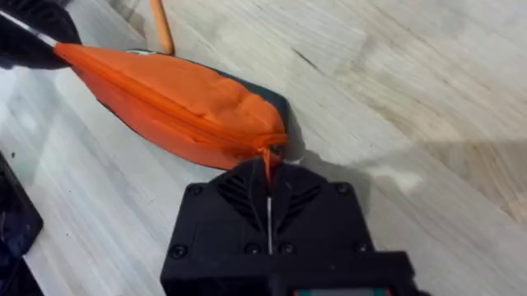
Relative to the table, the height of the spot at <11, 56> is 11.1 cm.
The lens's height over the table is 25.6 cm.
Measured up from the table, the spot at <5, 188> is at 1.5 cm.
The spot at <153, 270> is 0.0 cm above the table.
